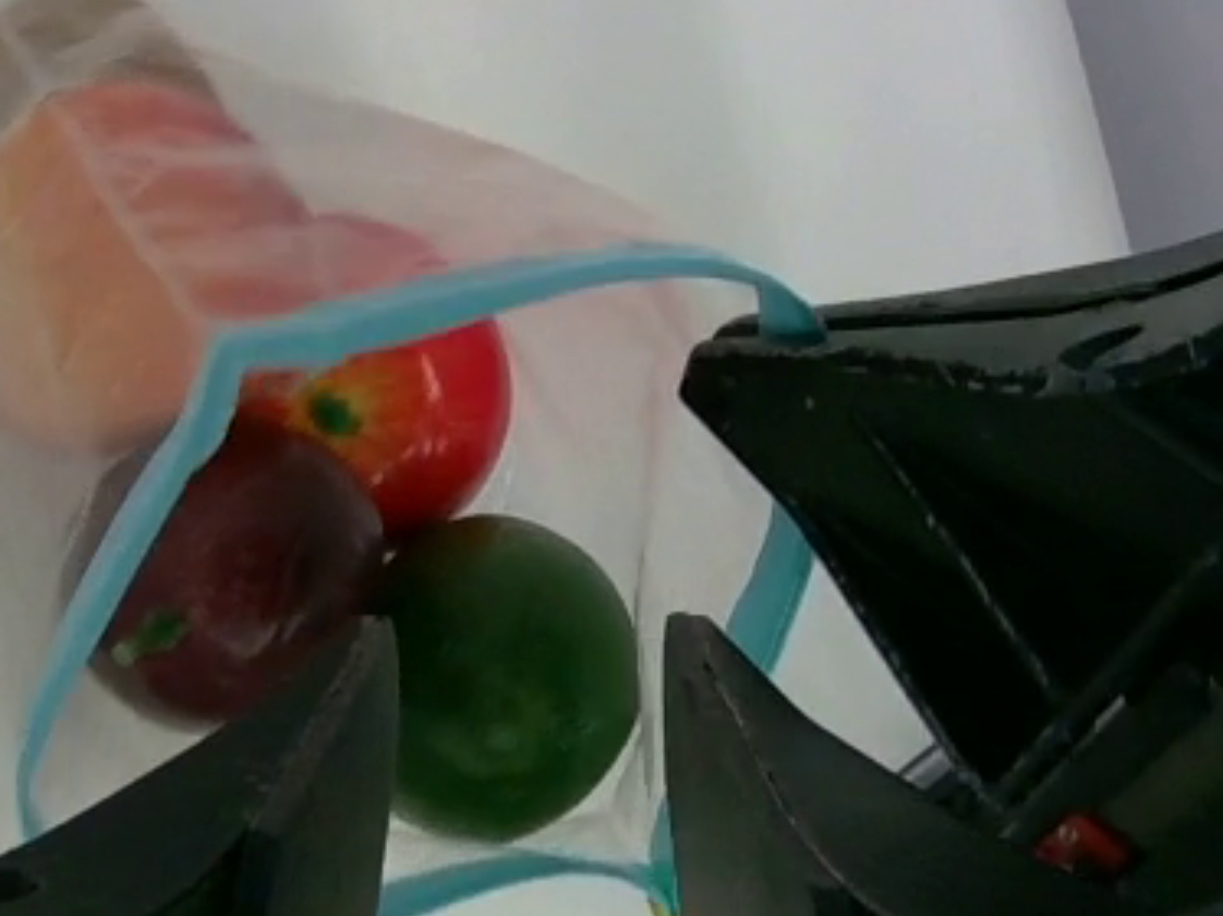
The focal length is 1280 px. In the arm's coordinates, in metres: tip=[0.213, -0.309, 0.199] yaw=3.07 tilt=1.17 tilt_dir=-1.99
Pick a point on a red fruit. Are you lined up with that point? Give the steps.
Red fruit: pixel (227, 600)
Where the gripper would land if lowered straight down: (223, 669)
Gap right in the picture ≈ -0.002 m
Gap up in the picture ≈ 0.011 m
Picture right, in the arm's axes = (cos(yaw), sin(yaw)) = (cos(3.07), sin(3.07)) = (-0.997, 0.072)
Picture up, in the arm's axes = (-sin(yaw), cos(yaw)) = (-0.072, -0.997)
Move = gap right · picture right + gap up · picture up = -0.002 · (-0.997, 0.072) + 0.011 · (-0.072, -0.997) = (0.001, -0.011) m
New position = tip + move = (0.213, -0.309) + (0.001, -0.011) = (0.214, -0.320) m
Length of the move = √(0.001² + (-0.011)²) = 0.011 m
Lined up (within 0.02 m)? 0.011 < 0.02, so yes
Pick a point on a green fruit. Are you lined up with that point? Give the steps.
Green fruit: pixel (518, 646)
Where the gripper would land if lowered straight down: (223, 669)
Gap right in the picture ≈ 0.052 m
Gap up in the picture ≈ 0.005 m
Picture right, in the arm's axes = (cos(yaw), sin(yaw)) = (cos(3.07), sin(3.07)) = (-0.997, 0.072)
Picture up, in the arm's axes = (-sin(yaw), cos(yaw)) = (-0.072, -0.997)
Move = gap right · picture right + gap up · picture up = 0.052 · (-0.997, 0.072) + 0.005 · (-0.072, -0.997) = (-0.052, -0.001) m
New position = tip + move = (0.213, -0.309) + (-0.052, -0.001) = (0.161, -0.310) m
Length of the move = √((-0.052)² + (-0.001)²) = 0.052 m
Lined up (within 0.02 m)? 0.052 ≥ 0.02, so no
